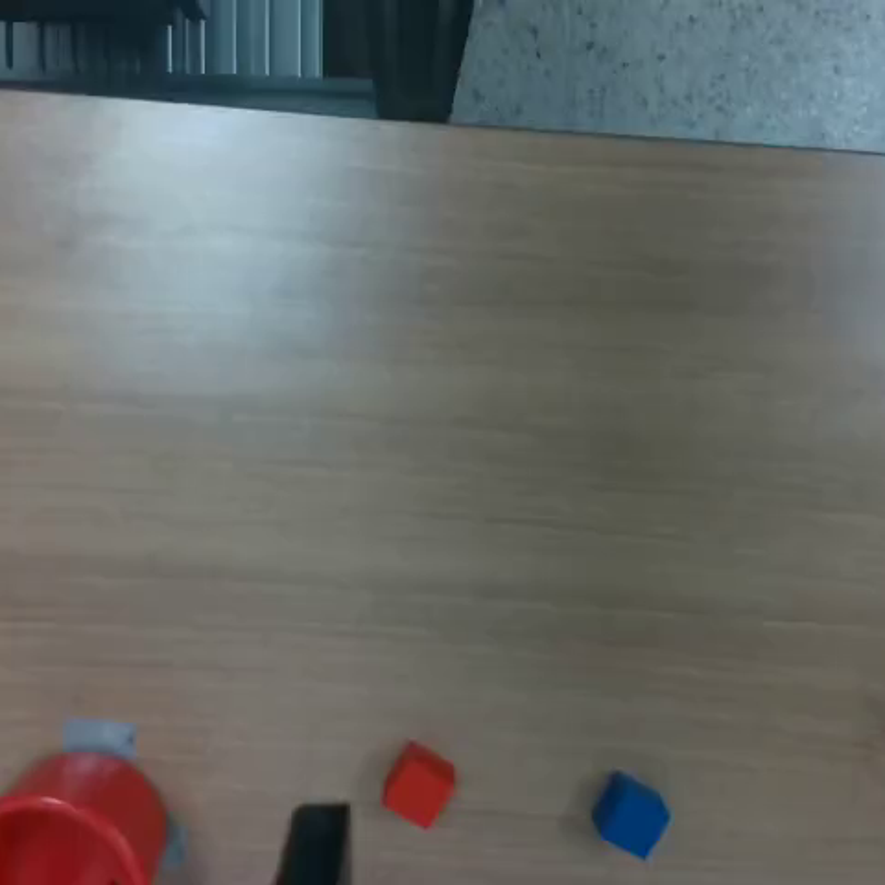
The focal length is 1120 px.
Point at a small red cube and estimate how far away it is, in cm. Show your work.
Pixel: (421, 784)
Opposite edges: (401, 816), (438, 754)
Size in the image = sqrt((438 - 401)**2 + (816 - 754)**2) = 72 px
True size ~ 3.3 cm
Distance from the camera = focal length * true size / size in the image = 1120 * 3.3 / 72 = 51.3 cm
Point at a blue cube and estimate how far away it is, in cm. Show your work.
Pixel: (629, 815)
Opposite edges: (600, 798), (662, 833)
Size in the image = sqrt((662 - 600)**2 + (833 - 798)**2) = 71 px
True size ~ 3.3 cm
Distance from the camera = focal length * true size / size in the image = 1120 * 3.3 / 71 = 52.1 cm
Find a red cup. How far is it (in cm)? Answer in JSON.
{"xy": [63, 837], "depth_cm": 54.5}
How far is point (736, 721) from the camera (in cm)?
55.2
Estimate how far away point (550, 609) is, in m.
0.543
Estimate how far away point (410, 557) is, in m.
0.538
